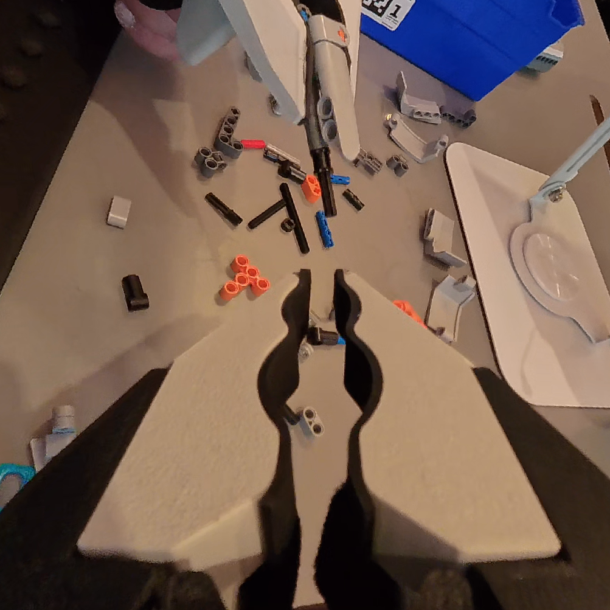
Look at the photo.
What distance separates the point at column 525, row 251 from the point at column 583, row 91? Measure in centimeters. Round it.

37 centimeters

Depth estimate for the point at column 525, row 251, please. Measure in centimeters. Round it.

38 centimeters

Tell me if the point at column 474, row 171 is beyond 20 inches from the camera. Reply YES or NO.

NO

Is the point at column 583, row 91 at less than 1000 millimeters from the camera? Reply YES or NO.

YES

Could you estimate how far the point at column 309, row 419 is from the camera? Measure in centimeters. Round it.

23 centimeters

